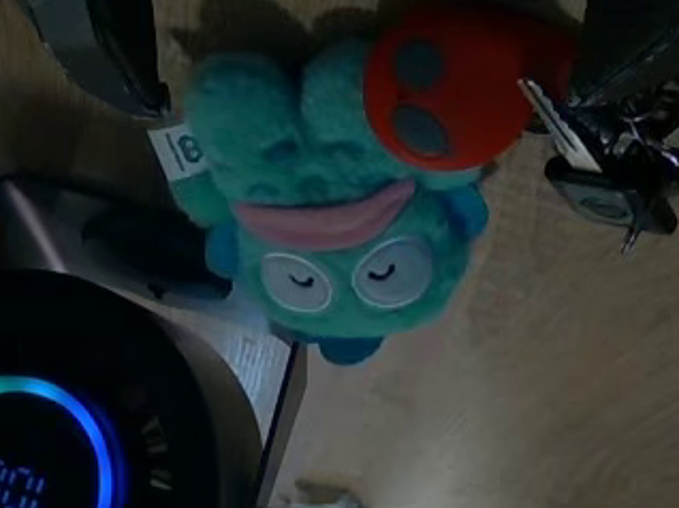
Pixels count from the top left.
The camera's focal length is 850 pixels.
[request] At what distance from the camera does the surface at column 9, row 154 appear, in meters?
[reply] Depth: 0.308 m.
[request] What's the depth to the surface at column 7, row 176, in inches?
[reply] Approximately 12.4 in.
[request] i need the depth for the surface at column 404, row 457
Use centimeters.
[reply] Roughly 49.0 cm.
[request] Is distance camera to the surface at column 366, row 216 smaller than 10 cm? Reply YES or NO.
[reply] NO
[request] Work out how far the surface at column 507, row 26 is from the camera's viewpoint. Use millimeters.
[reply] 182 mm.
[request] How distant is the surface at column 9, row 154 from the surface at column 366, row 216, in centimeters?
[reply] I'd say 15.8 cm.
